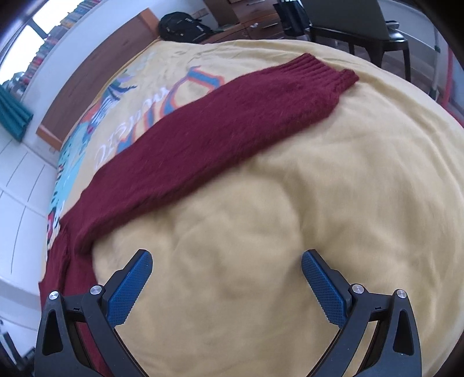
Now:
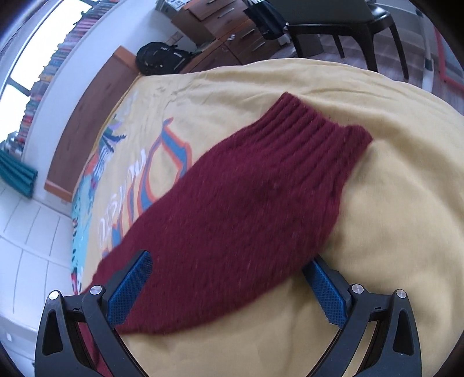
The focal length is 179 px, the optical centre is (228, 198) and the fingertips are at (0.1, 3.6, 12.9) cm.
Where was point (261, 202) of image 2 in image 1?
[288, 91]
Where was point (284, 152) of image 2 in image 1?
[303, 76]
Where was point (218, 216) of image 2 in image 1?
[255, 97]
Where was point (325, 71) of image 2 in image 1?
[335, 51]
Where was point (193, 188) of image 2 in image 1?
[230, 90]
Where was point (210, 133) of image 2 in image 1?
[242, 70]
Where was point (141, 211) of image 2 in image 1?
[164, 115]
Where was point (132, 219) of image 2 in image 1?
[151, 124]
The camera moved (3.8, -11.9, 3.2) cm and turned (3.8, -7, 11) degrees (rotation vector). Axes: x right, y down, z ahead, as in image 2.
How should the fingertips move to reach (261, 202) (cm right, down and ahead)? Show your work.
Match in image 1: (288, 91)
Lens distortion: too large to triangulate
Estimated depth ≈ 12.9 cm
Right of the camera = (x - centre x) × depth / focal length = (261 - 228) × 12.9 / 179 = 2.4 cm
Down from the camera = (y - centre y) × depth / focal length = (202 - 198) × 12.9 / 179 = 0.3 cm
Offset = (right, down, depth) - fingertips = (2.4, 0.3, 12.9) - (0.1, 3.6, 12.9) = (2.3, -3.3, 0.0) cm
Between the fingers? no
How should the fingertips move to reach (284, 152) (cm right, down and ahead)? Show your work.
Match in image 1: (303, 76)
Lens distortion: too large to triangulate
Estimated depth ≈ 13.4 cm
Right of the camera ≈ 4.4 cm
Down from the camera ≈ -3.6 cm
Offset = (right, down, depth) - fingertips = (4.4, -3.6, 13.4) - (0.1, 3.6, 12.9) = (4.3, -7.2, 0.5) cm
Between the fingers? no
